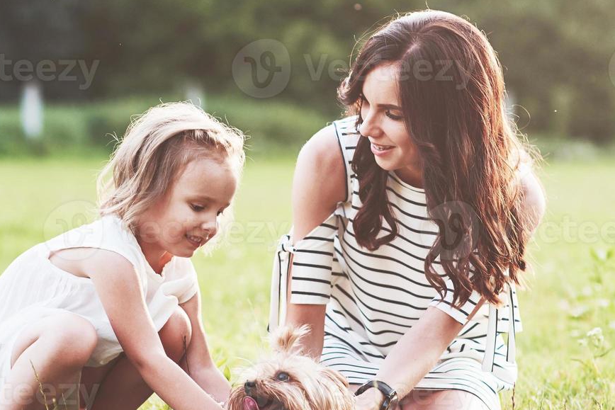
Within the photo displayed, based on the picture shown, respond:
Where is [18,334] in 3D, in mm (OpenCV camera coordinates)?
(-903, 406, 3013)

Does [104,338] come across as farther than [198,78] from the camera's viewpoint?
No

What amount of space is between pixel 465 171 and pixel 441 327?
0.53 metres

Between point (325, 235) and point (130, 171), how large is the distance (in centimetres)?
78

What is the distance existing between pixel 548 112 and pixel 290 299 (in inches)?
1268

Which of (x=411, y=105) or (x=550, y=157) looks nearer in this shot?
(x=411, y=105)

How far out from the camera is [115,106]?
23.8 metres

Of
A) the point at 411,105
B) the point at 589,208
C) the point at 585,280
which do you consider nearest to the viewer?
the point at 411,105

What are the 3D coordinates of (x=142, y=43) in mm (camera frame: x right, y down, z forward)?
(-5500, -5381, 32632)

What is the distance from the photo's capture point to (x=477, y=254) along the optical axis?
3219 mm

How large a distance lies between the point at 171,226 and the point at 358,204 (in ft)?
2.40

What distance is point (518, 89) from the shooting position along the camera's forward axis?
35.1 meters

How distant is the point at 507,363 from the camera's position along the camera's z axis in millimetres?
3639

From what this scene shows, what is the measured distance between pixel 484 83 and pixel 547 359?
180 centimetres

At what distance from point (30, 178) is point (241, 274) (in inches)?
369

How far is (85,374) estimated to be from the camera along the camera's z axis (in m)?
3.25

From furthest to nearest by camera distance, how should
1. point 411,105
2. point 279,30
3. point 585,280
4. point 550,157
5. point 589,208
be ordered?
point 279,30
point 550,157
point 589,208
point 585,280
point 411,105

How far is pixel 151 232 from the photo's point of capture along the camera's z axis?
310 cm

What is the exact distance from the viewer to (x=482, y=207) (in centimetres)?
319

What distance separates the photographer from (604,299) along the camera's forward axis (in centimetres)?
432

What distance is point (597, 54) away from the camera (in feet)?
113

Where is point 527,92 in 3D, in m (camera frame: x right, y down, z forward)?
(7.88, -4.02, 34.88)

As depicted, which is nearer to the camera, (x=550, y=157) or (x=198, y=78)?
(x=550, y=157)
